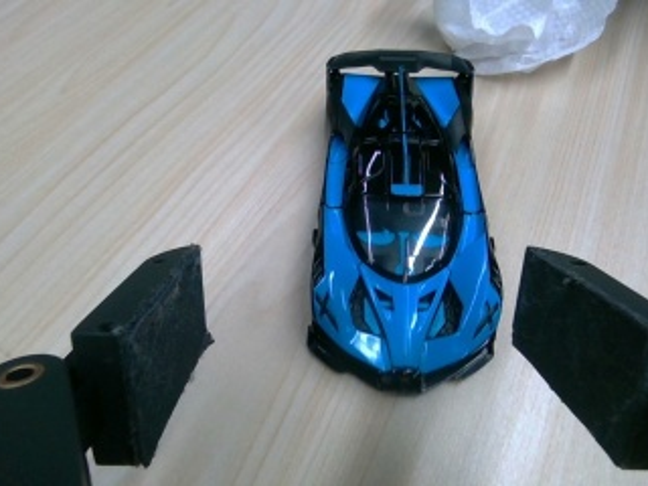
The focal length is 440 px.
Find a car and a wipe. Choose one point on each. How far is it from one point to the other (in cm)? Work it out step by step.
Car: at (406, 290), depth: about 15.3 cm
Wipe: at (509, 35), depth: about 23.1 cm
Offset across the image: about 14.4 cm
Depth offset = 23.1 - 15.3 = 7.8 cm
Distance = sqrt(offset across the image^2 + depth offset^2) = sqrt(14.4^2 + 7.8^2) = 16.4 cm
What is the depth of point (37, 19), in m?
0.290
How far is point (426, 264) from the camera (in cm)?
15.7
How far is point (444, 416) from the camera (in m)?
0.151
